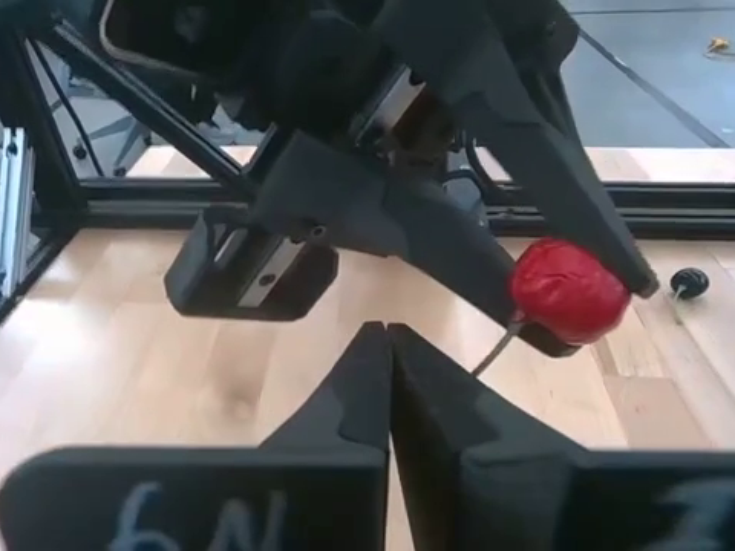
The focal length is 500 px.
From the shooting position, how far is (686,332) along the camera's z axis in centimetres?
39.5

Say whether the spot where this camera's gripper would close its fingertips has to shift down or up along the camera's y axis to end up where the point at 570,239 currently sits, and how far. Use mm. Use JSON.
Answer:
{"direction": "up", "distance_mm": 25}

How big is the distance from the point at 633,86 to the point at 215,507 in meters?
3.95

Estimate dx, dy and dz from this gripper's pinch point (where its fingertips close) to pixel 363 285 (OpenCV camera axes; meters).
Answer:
(-0.007, -0.009, 0.331)

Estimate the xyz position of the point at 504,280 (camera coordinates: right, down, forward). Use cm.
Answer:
(3.0, 0.1, 11.2)

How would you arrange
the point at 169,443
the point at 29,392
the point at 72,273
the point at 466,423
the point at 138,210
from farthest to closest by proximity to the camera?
the point at 138,210 → the point at 72,273 → the point at 29,392 → the point at 169,443 → the point at 466,423

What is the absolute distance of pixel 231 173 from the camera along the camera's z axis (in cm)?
46.3

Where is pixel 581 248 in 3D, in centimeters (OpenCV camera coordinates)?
(4.1, -0.5, 9.9)

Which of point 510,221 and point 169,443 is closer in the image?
point 169,443

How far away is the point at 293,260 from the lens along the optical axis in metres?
0.17

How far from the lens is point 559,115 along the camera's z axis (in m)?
0.11

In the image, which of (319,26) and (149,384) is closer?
(319,26)

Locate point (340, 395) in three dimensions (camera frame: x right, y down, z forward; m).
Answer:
(-0.004, 0.018, 0.073)

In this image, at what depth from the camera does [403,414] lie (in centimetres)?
8.0

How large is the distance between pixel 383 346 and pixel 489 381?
0.28 m

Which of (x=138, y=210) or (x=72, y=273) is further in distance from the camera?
(x=138, y=210)

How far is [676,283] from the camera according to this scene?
0.42 metres

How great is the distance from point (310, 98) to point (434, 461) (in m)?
0.10

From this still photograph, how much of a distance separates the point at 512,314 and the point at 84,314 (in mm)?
407

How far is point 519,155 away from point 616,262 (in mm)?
28

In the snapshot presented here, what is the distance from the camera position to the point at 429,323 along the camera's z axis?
0.40m

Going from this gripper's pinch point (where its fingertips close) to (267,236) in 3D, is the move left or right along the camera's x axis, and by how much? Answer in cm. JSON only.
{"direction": "left", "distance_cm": 3.5}

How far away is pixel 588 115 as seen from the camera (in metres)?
2.99

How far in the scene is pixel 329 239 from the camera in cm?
14.3

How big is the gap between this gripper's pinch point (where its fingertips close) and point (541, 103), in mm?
68

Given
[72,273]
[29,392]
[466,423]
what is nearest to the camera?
[466,423]
